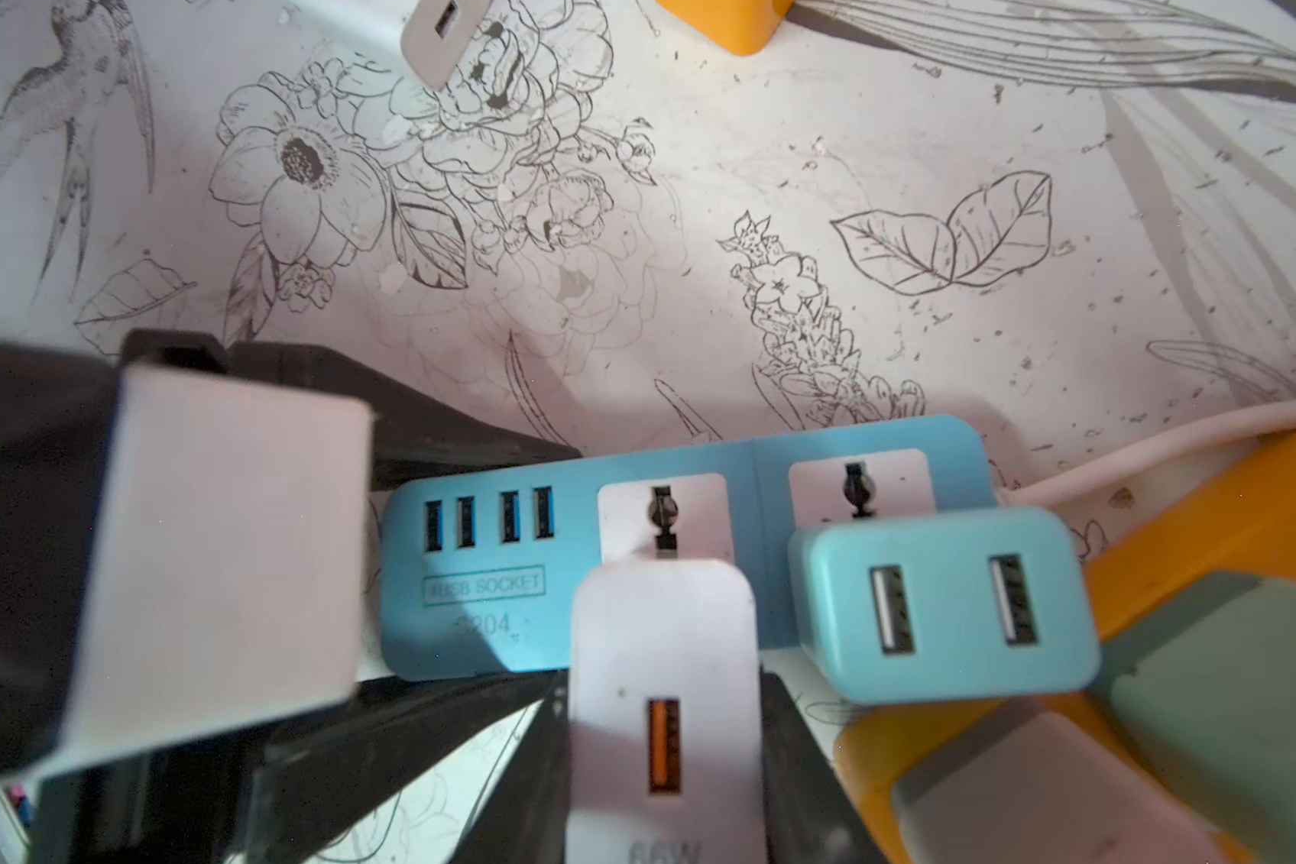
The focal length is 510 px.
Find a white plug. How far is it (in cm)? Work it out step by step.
Location: (665, 814)
Edges: (569, 719), (759, 719)
Size in pixels = 759 - 569 = 190 px
Physical size ≈ 2.8 cm
Distance from the camera = focal length × physical size / size in pixels = 510 × 2.8 / 190 = 7.5 cm
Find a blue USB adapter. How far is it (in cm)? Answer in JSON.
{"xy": [941, 607], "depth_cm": 7.8}
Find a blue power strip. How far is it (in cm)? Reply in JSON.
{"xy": [482, 579], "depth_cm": 12.0}
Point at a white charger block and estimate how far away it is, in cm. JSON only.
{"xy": [406, 12], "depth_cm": 17.9}
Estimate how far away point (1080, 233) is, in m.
0.16
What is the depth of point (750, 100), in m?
0.18
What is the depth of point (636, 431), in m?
0.17
